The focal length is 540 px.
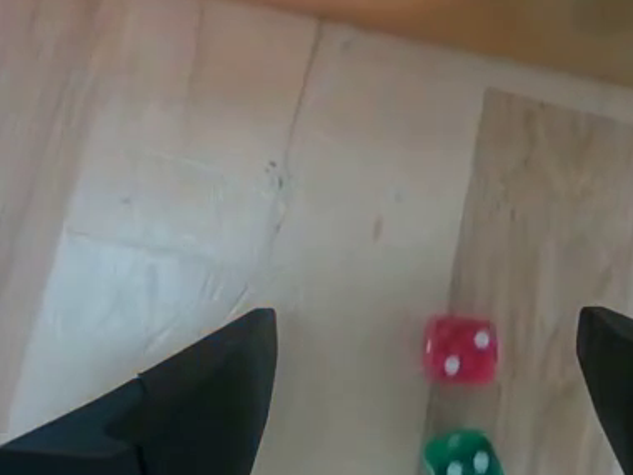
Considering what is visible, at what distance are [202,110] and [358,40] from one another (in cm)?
4.1

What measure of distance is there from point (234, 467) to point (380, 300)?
0.168ft

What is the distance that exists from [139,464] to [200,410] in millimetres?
14

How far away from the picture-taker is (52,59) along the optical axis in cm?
13.1

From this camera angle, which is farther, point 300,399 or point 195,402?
point 300,399

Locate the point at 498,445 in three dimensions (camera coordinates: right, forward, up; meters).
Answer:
(0.042, 0.119, -0.048)

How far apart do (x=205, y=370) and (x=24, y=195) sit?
7.3cm

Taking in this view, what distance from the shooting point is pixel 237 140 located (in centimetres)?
12.8

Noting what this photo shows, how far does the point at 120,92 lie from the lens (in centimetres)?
13.0

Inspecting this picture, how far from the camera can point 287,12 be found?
132 millimetres

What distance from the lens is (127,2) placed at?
0.132 m

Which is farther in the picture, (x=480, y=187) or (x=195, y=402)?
(x=480, y=187)

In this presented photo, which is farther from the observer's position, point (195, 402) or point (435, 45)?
point (435, 45)

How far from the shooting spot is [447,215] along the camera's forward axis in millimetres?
126

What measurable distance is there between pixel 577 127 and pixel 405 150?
4.4 centimetres

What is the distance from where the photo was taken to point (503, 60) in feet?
0.426

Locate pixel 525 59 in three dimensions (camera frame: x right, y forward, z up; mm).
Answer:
(52, 128, 44)

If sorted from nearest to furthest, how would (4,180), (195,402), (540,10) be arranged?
1. (195,402)
2. (540,10)
3. (4,180)

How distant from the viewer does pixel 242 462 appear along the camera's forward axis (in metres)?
0.089

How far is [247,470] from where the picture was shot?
92 mm

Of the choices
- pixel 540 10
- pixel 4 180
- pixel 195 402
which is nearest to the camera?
pixel 195 402

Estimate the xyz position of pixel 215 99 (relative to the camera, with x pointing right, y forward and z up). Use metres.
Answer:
(-0.023, 0.129, 0.032)

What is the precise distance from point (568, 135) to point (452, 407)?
7.2 cm
